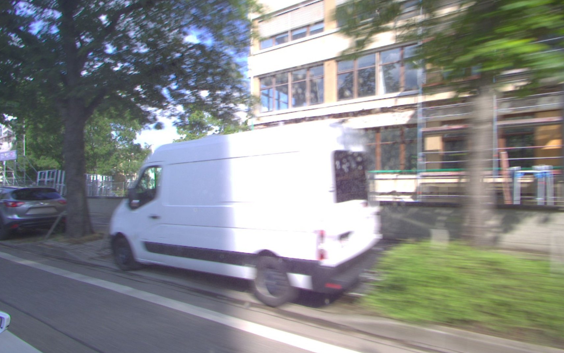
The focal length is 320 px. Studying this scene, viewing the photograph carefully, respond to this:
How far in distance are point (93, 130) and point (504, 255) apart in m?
43.9

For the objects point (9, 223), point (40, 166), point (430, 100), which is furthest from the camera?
point (40, 166)

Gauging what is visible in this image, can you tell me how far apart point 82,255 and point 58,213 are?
2.29 meters

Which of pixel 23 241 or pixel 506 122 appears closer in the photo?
pixel 23 241

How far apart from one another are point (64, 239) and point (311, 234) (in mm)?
8202

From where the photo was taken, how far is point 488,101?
6.16 m

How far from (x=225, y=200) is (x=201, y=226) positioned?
632mm

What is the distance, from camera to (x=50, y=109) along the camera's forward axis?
9.68 m

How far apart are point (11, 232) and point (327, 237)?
43.1 ft

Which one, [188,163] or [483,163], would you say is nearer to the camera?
[188,163]

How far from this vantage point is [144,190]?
6.04 metres

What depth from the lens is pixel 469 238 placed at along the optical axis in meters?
7.32

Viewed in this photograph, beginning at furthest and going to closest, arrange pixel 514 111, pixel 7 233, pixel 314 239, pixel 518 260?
pixel 514 111
pixel 7 233
pixel 518 260
pixel 314 239

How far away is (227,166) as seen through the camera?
4.92 metres

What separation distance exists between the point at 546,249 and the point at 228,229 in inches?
257

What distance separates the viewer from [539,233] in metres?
6.55

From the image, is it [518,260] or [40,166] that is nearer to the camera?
[518,260]

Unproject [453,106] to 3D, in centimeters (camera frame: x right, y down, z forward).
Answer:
(229, -89, 425)

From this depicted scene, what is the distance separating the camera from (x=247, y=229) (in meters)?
4.57

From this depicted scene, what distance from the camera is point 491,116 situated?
14746 millimetres

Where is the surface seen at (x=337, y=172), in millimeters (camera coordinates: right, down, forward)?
(988, -74, 5696)

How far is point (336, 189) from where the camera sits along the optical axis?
5503 mm

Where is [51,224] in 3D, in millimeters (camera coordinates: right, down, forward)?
(-8284, 1670, 11904)
